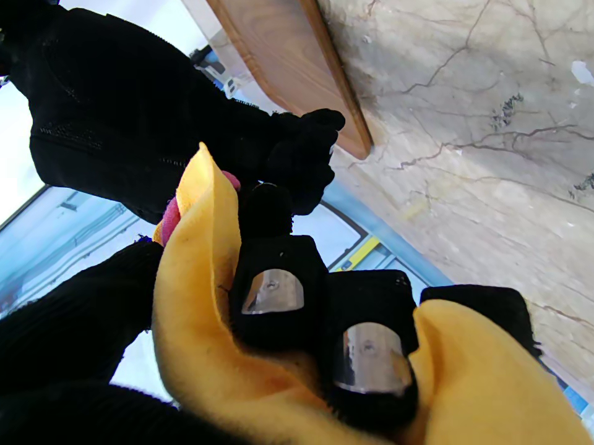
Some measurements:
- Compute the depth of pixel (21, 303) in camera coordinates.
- Roughly 0.822 meters
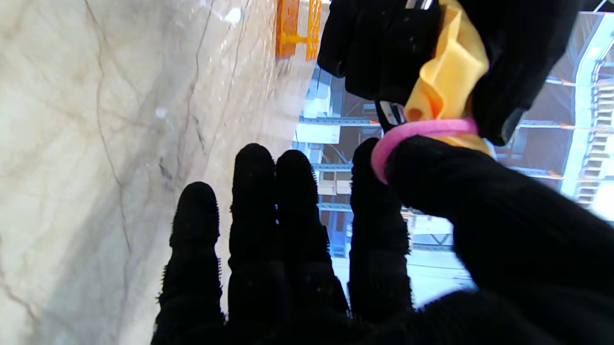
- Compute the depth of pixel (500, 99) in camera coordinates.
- Roughly 0.100 meters
